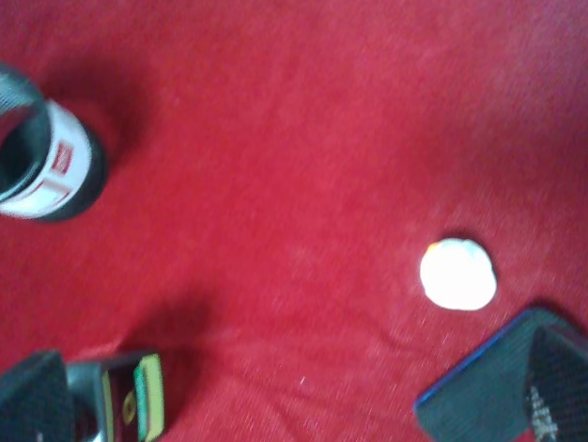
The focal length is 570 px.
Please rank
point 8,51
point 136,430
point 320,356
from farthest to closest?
point 8,51 → point 320,356 → point 136,430

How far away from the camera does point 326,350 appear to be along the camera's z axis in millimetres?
387

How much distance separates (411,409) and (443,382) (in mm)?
28

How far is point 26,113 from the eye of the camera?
13.33 inches

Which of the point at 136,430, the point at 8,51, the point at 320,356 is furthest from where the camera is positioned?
the point at 8,51

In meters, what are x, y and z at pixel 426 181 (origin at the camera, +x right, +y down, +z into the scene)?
(0.091, -0.027, 0.392)

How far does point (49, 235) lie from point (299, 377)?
0.20 meters

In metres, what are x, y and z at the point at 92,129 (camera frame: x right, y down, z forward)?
(-0.137, -0.062, 0.391)

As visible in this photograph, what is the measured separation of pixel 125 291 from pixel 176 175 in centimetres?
8.9

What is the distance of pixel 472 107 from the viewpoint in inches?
15.51

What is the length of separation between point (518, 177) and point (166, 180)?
0.794ft

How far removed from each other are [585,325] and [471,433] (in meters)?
0.10

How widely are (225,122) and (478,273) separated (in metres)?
0.20

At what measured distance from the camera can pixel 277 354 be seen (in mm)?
389

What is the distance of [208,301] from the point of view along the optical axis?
397 millimetres

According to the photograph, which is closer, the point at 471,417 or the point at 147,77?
the point at 471,417

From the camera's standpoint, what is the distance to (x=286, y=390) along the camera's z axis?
0.39 metres

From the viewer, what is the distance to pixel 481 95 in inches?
15.52

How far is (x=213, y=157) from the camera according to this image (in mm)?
406

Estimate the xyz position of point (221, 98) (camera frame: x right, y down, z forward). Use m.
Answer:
(-0.052, -0.088, 0.410)

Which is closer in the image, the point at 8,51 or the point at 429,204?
the point at 429,204

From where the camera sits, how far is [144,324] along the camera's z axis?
1.312ft
